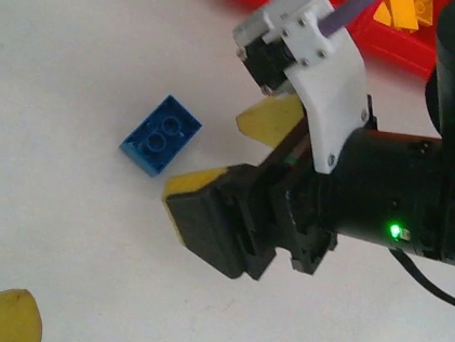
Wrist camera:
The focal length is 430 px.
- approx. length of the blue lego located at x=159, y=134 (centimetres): 5.1
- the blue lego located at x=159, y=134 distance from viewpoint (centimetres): 28.7
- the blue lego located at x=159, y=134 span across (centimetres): 3.1
